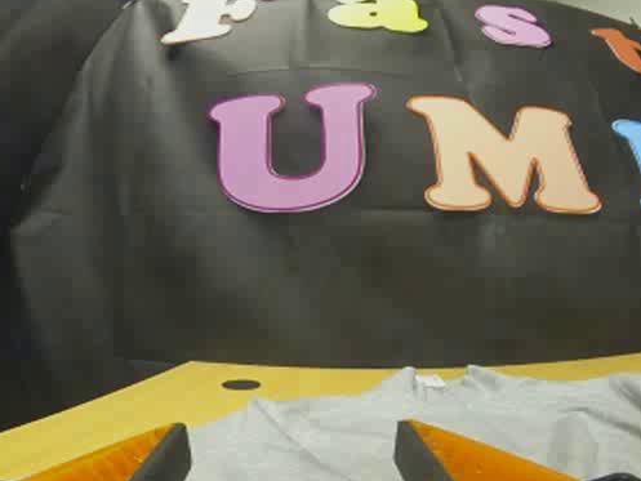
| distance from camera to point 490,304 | 63.6 cm |
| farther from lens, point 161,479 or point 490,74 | Point 490,74 |
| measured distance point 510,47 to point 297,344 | 81.1 cm |
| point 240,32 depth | 74.0 cm |
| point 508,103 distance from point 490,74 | 8.2 cm |
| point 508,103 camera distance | 69.8 cm |
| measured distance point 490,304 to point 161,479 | 63.4 cm |
